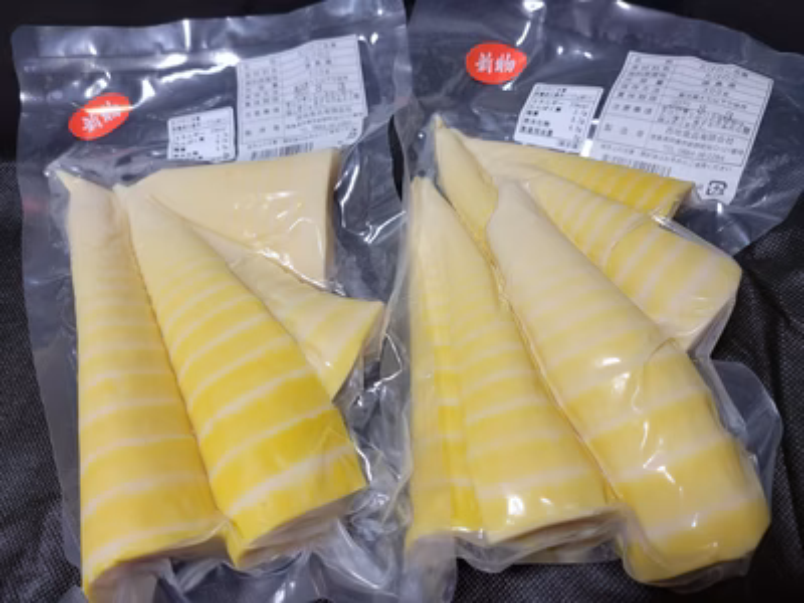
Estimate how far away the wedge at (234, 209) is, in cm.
28.3
